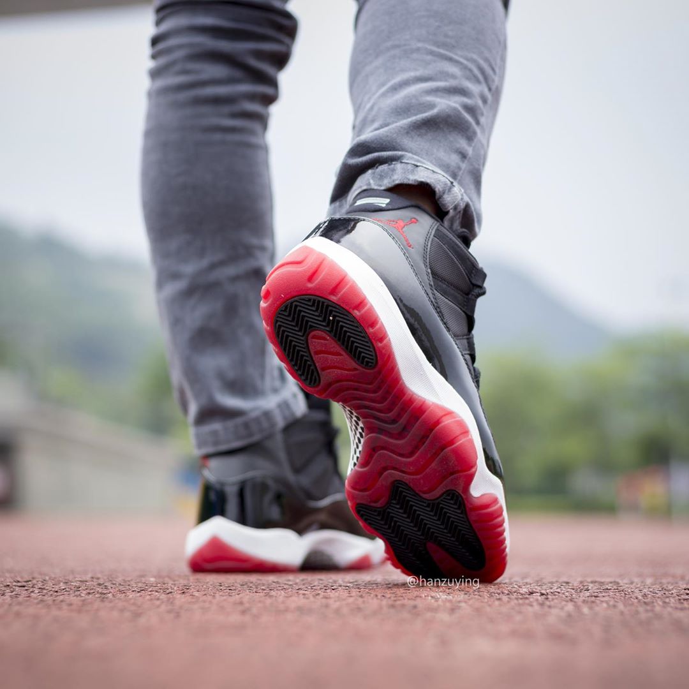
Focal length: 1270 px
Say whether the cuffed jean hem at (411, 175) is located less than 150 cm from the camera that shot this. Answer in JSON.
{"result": true}
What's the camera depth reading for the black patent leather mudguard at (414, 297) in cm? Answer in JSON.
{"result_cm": 90.1}
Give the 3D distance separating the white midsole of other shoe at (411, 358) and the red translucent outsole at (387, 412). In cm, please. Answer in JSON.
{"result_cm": 4.2}
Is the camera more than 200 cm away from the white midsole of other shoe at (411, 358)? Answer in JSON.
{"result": false}
